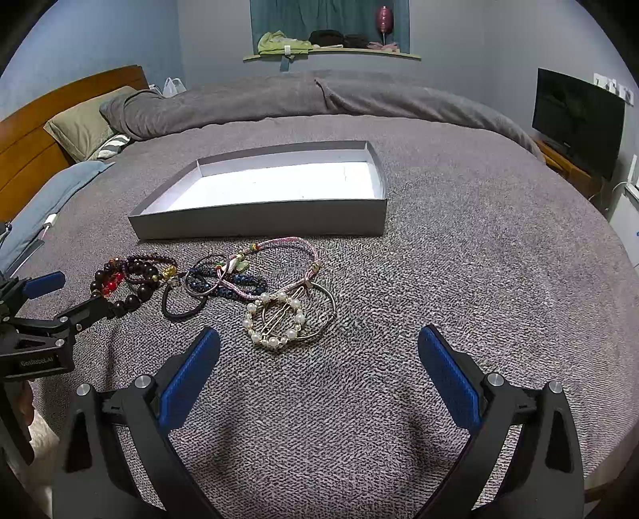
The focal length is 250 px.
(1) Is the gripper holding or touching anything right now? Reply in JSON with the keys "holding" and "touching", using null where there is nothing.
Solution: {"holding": null, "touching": null}
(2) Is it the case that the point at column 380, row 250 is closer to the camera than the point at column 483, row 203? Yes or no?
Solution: Yes
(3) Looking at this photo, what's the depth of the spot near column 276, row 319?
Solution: 15.9 cm
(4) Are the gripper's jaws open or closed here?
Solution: The gripper is open.
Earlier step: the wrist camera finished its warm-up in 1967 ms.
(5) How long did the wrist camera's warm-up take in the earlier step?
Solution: 1967 ms
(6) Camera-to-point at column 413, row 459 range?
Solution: 9.6 cm
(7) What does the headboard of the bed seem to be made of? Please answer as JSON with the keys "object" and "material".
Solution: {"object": "headboard", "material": "wood"}
